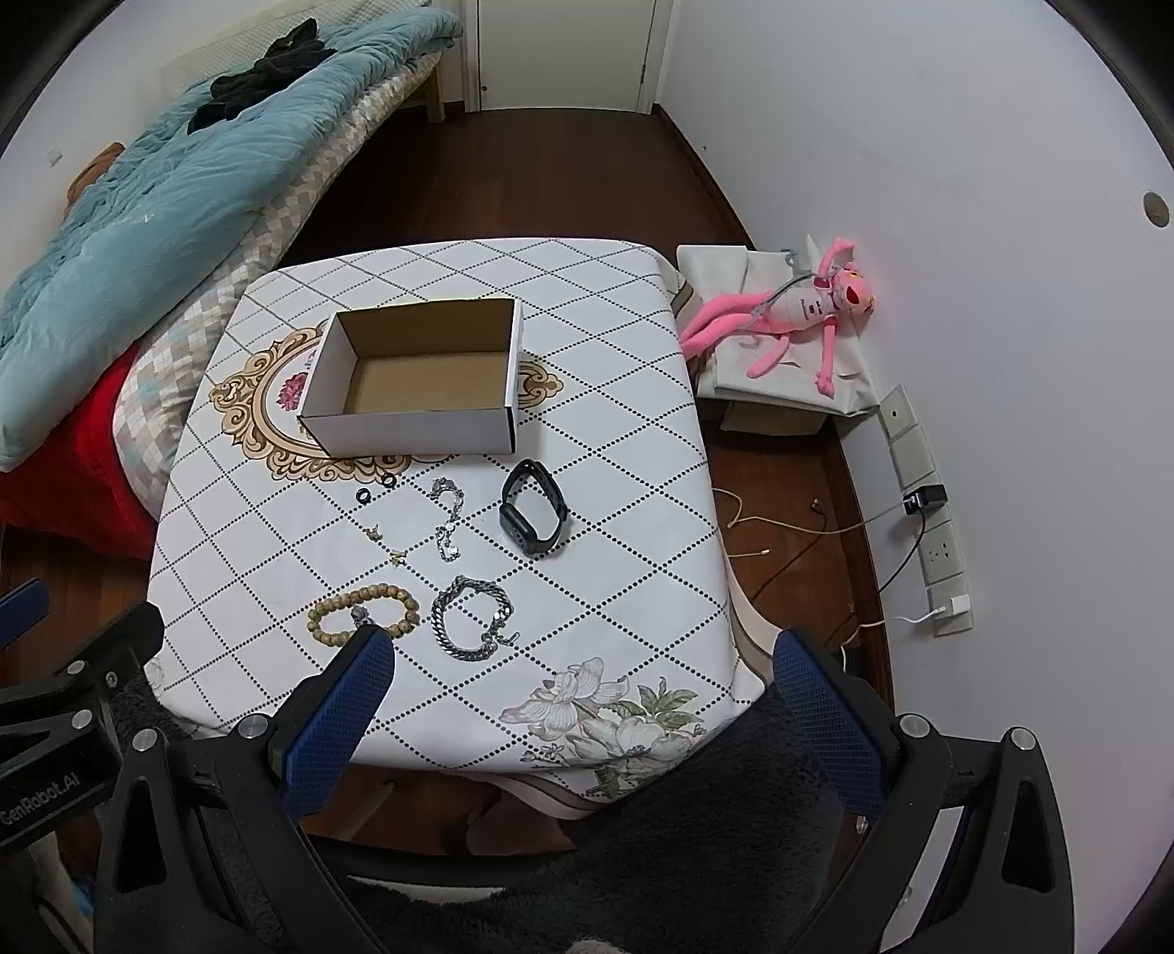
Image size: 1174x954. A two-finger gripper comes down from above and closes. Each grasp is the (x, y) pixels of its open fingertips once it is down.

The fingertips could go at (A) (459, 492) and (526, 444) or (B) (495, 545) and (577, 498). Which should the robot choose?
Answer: B

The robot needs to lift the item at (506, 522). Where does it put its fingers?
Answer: [[489, 512], [579, 506]]

